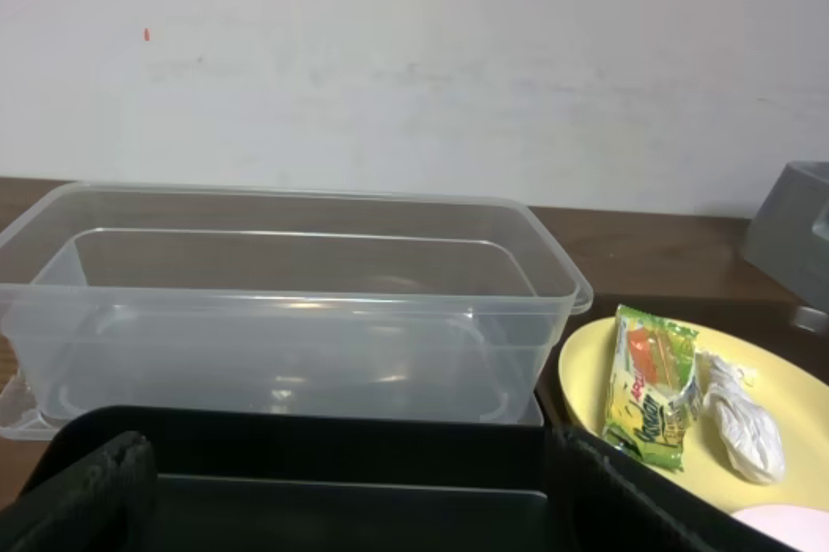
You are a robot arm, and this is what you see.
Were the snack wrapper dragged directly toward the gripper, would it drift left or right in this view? left
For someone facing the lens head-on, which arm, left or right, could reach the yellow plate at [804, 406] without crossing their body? left
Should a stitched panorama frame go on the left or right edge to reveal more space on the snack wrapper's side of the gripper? right
